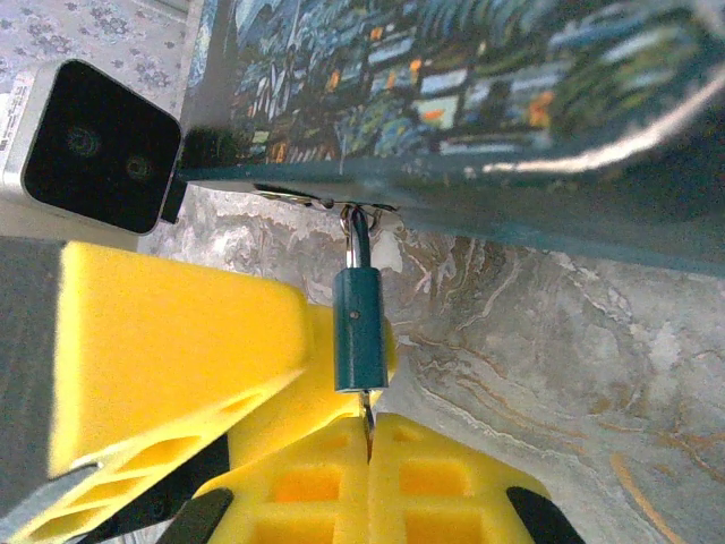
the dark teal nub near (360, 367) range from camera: 0.083 metres
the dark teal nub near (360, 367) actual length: 0.024 metres
